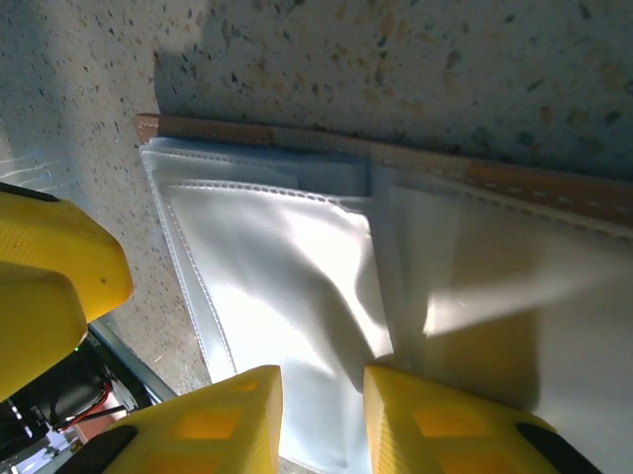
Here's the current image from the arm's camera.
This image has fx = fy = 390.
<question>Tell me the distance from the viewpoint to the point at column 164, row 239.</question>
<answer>156 millimeters, roughly.</answer>
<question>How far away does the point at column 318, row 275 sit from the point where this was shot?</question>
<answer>About 85 millimeters from the camera.</answer>
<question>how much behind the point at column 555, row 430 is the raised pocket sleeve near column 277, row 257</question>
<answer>About 24 millimeters further away.</answer>
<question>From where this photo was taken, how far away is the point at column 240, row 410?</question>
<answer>Looks like 69 millimeters.</answer>
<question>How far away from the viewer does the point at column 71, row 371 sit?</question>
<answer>It's about 364 millimeters away.</answer>
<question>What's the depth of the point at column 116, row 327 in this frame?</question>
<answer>Looks like 303 millimeters.</answer>
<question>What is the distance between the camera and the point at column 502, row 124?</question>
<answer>About 55 millimeters from the camera.</answer>
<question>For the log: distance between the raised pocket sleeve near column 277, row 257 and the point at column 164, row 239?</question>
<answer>Around 84 millimeters.</answer>
